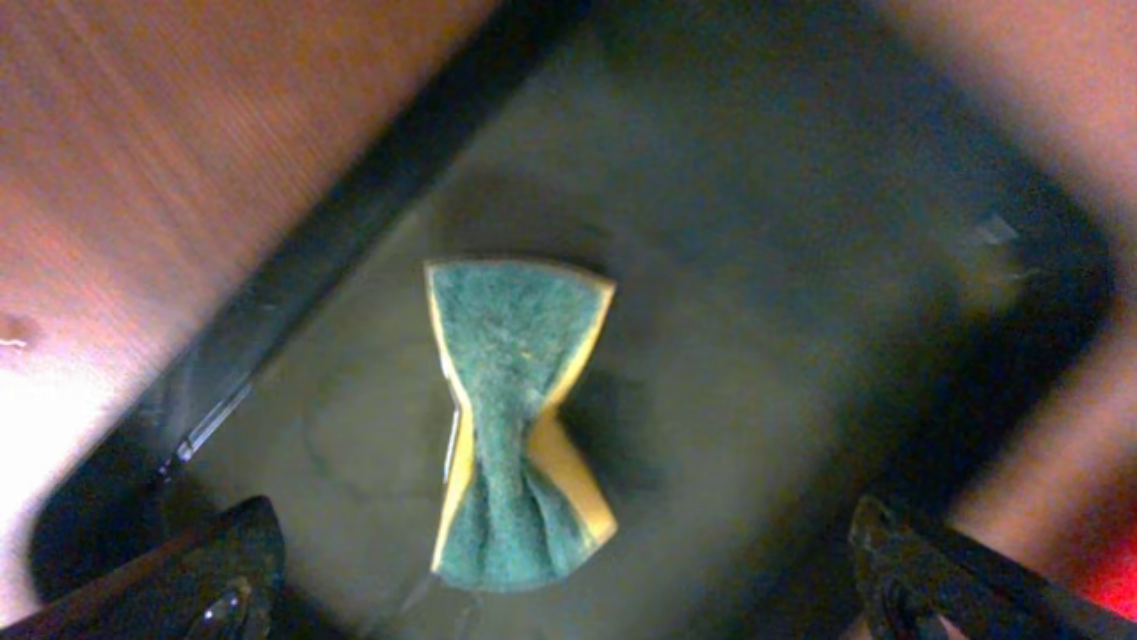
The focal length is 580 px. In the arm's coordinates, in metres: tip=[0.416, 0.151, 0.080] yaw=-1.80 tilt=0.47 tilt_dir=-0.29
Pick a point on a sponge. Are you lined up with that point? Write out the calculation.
Sponge: at (516, 427)
Where the gripper would land: (558, 444)
Gap right in the image ≈ -0.012 m
Gap up in the image ≈ 0.006 m
Image right, in the arm's axes = (cos(yaw), sin(yaw)) = (cos(-1.80), sin(-1.80)) = (-0.227, -0.974)
Image up, in the arm's axes = (-sin(yaw), cos(yaw)) = (0.974, -0.227)
Move = gap right × image right + gap up × image up = -0.012 × (-0.227, -0.974) + 0.006 × (0.974, -0.227) = (0.009, 0.010) m
Target = tip + move = (0.416, 0.151) + (0.009, 0.010) = (0.425, 0.161) m
Length of the move = √(0.009² + 0.010²) = 0.013 m
Lined up (within 0.02 m)? 0.013 < 0.02, so yes
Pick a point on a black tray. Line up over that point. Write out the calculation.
Black tray: at (800, 212)
Where the gripper would land: (558, 444)
Gap right in the image ≈ 0.080 m
Gap up in the image ≈ 0.073 m
Image right, in the arm's axes = (cos(yaw), sin(yaw)) = (cos(-1.80), sin(-1.80)) = (-0.227, -0.974)
Image up, in the arm's axes = (-sin(yaw), cos(yaw)) = (0.974, -0.227)
Move = gap right × image right + gap up × image up = 0.080 × (-0.227, -0.974) + 0.073 × (0.974, -0.227) = (0.053, -0.094) m
Target = tip + move = (0.416, 0.151) + (0.053, -0.094) = (0.469, 0.057) m
Length of the move = √(0.053² + (-0.094)²) = 0.108 m
Already lined up (within 0.02 m)? 0.108 ≥ 0.02, so no
